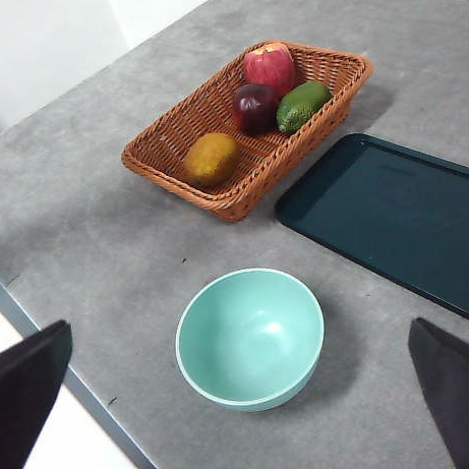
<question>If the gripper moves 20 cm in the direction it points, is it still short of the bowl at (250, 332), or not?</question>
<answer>yep</answer>
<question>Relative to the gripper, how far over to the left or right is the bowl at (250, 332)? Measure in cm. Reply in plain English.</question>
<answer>For the fingers to line up with the bowl at (250, 332), the hand should shift 0.9 cm to the right.</answer>
